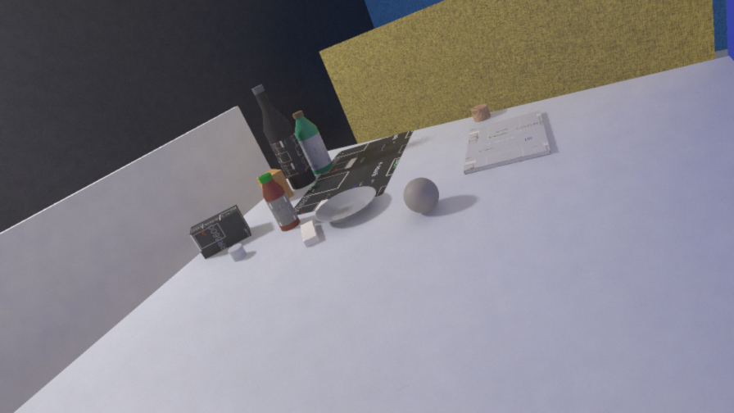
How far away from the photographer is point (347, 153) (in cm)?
134.7

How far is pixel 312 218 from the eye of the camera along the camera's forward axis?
3.227ft

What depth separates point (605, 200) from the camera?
611 mm

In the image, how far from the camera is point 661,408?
0.34m

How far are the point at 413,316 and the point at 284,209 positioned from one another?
19.43 inches

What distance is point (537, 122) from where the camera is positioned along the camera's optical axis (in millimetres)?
941

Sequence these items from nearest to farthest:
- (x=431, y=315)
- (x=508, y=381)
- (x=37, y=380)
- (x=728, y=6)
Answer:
1. (x=508, y=381)
2. (x=431, y=315)
3. (x=728, y=6)
4. (x=37, y=380)

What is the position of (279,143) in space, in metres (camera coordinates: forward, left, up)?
(1.160, 0.241, 0.173)

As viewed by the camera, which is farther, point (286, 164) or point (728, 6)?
point (286, 164)

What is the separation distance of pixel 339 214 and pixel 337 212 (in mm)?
15

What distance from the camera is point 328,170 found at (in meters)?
1.27

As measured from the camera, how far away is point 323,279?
28.44 inches

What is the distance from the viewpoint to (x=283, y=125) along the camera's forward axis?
3.775 ft

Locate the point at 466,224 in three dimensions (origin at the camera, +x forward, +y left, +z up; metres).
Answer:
(0.699, -0.166, -0.031)

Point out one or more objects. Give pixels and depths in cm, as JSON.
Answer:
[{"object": "bottle", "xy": [312, 144], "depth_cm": 123.2}, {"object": "box", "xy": [219, 232], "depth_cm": 101.0}, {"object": "plate", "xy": [346, 205], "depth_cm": 96.2}, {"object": "block", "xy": [309, 233], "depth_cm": 87.3}]

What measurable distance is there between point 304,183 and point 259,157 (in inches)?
18.99

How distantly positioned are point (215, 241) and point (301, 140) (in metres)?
0.39

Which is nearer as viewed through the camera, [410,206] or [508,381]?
[508,381]
